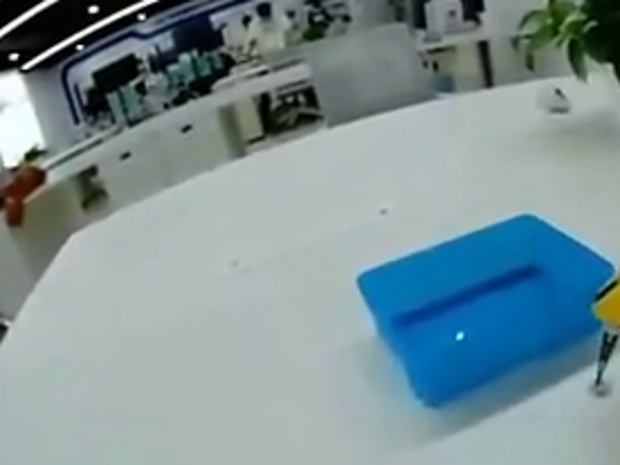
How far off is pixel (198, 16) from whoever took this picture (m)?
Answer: 5.022 m.
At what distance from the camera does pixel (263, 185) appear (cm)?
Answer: 86.3 cm.
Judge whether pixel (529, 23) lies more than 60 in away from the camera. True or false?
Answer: False.
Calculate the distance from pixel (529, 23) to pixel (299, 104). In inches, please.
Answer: 169.1 in.
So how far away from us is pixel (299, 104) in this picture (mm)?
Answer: 4821 mm.
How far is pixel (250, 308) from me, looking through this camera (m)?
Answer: 0.498 m.
